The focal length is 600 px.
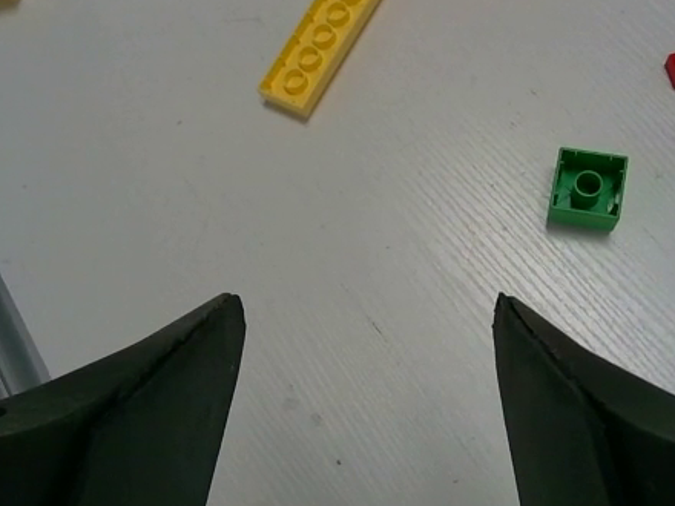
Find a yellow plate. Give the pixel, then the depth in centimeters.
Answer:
(324, 37), 34.6 centimeters

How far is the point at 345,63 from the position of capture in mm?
346

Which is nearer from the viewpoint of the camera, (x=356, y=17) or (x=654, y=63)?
(x=654, y=63)

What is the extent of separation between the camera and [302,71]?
0.343m

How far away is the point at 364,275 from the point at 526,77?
138 mm

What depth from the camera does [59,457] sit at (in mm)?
72

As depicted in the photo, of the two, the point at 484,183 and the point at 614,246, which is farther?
the point at 484,183

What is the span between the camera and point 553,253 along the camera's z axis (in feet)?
0.939

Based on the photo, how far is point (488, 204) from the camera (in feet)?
0.988

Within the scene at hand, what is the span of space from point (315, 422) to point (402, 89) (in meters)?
0.183

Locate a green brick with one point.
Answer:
[588, 189]

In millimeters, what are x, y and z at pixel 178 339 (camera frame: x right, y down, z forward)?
(-29, 16, 113)

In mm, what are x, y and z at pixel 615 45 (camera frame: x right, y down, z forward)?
(149, -112, 307)

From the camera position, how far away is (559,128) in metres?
0.303

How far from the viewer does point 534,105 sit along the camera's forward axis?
310mm

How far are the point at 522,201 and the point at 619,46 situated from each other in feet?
0.337

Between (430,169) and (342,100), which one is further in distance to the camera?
(342,100)

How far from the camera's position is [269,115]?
0.349m
